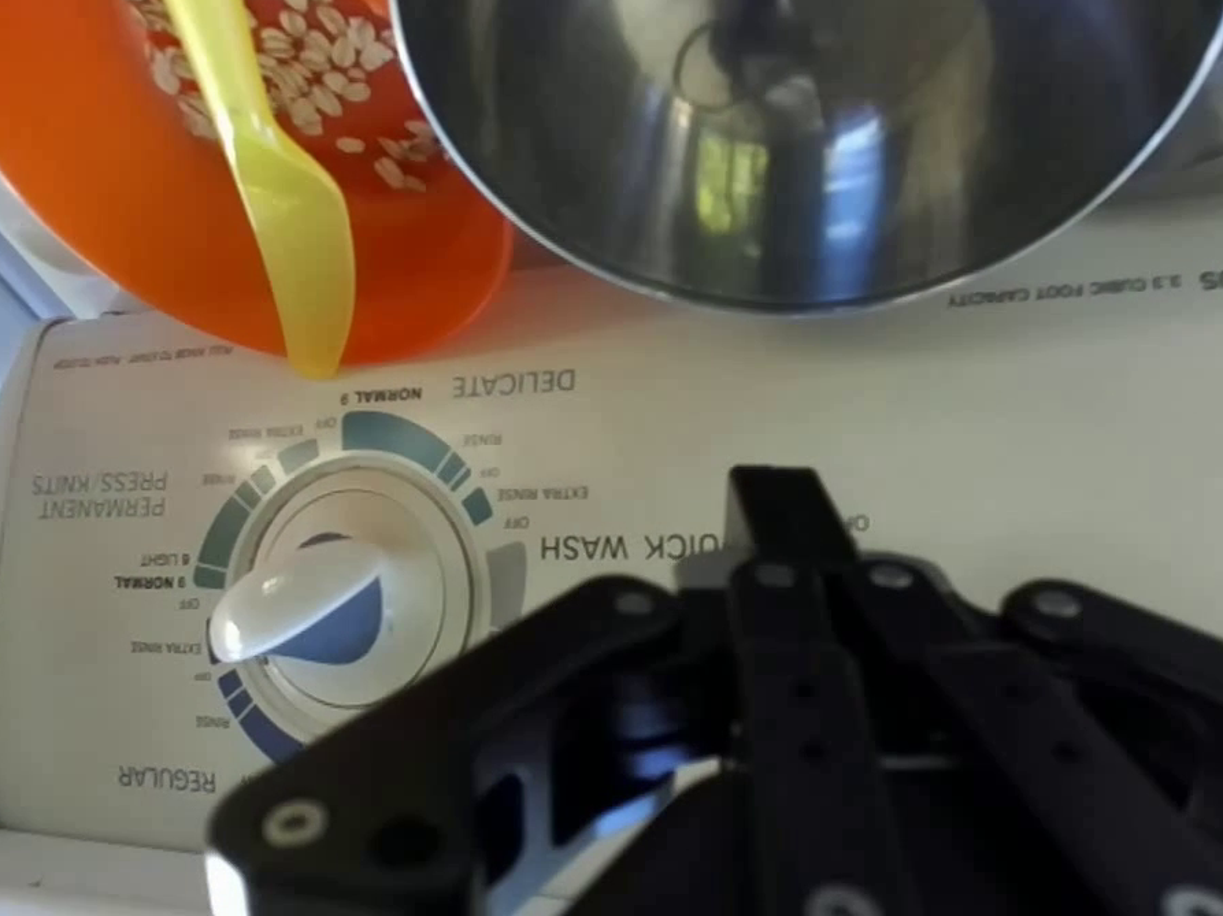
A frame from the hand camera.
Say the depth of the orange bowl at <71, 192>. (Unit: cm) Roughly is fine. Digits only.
24

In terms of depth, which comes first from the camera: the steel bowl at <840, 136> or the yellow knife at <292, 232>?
steel bowl

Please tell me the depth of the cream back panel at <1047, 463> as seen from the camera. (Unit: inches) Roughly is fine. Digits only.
8

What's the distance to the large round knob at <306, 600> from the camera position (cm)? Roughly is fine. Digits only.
22

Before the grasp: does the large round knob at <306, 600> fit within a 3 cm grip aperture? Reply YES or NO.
YES.

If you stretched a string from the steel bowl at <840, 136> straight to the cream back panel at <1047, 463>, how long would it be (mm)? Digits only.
78

